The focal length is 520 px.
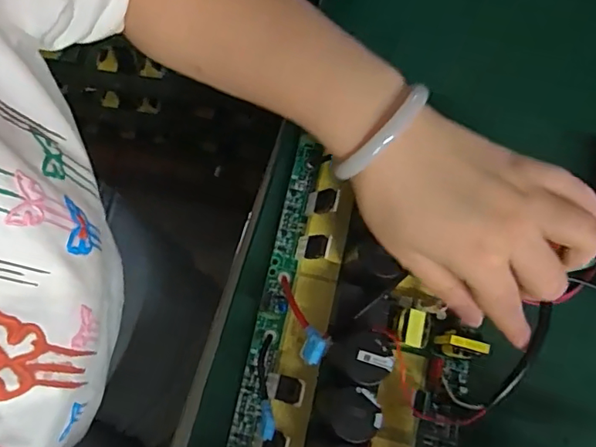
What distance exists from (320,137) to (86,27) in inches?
6.08

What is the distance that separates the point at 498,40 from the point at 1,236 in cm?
59.3

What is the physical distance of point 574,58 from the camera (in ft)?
2.06

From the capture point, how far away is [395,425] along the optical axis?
1.098 feet

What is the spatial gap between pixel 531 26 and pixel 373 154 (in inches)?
17.55

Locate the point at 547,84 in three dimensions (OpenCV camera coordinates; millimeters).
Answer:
(297, -167, 663)

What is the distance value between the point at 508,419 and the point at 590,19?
44.9 cm

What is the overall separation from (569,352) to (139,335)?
345mm

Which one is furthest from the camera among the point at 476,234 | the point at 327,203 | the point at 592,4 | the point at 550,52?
the point at 550,52

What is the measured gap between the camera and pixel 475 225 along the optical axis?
0.865 ft

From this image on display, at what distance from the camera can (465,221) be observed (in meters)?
0.27

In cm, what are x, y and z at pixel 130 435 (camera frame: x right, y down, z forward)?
(-17.3, 21.9, 51.8)

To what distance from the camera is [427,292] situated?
357 mm

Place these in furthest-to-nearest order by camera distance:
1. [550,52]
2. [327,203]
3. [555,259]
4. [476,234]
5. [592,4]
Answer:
[550,52] > [592,4] > [327,203] > [555,259] > [476,234]

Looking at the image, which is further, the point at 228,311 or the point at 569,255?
the point at 228,311

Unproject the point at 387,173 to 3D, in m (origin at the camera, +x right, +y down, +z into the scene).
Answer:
(0.045, -0.025, 0.271)

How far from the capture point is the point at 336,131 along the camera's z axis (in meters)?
0.27

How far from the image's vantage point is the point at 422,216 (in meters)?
0.27

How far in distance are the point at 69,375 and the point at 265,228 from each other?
0.537ft

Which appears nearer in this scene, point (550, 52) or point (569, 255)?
point (569, 255)

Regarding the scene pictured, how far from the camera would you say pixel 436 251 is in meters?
0.27

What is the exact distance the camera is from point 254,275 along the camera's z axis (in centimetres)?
36.0
